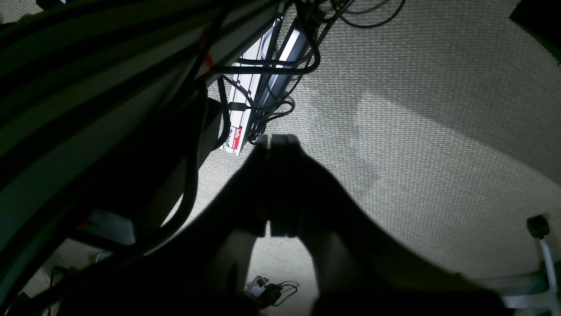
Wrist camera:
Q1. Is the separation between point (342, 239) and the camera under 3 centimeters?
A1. no

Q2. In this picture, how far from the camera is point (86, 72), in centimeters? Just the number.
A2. 10.6

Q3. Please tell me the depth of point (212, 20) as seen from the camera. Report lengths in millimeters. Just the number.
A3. 189

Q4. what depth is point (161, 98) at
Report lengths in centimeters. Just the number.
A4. 15.0

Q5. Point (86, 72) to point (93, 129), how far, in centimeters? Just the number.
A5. 2.5

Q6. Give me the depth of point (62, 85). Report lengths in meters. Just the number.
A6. 0.098

